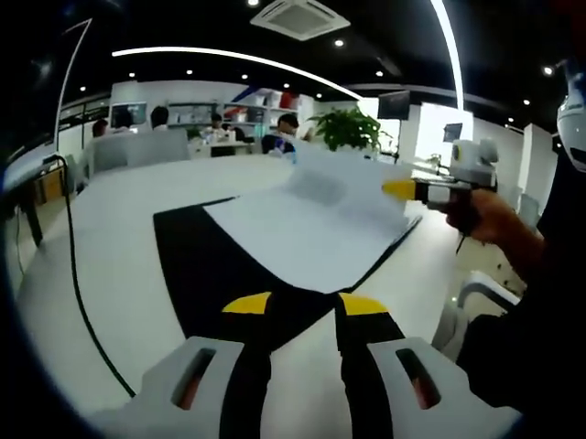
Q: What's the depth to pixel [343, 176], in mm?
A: 322 millimetres
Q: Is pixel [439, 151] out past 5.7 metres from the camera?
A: no
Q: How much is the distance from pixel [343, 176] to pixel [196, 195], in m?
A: 0.327 metres
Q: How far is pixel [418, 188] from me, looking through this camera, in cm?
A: 22.8 centimetres
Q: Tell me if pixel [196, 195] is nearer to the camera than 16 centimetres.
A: no
